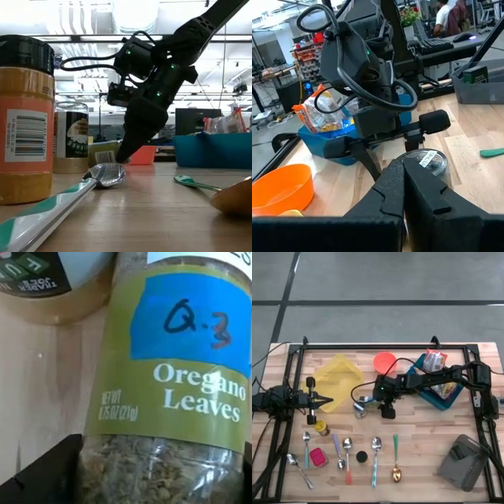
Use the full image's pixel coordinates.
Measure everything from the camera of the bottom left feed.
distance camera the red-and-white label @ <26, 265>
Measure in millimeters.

94

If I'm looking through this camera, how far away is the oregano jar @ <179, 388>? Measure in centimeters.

7.8

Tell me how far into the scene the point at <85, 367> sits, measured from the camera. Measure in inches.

5.2

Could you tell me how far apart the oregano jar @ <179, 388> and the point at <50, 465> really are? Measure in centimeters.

3.6

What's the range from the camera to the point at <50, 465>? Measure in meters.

0.079

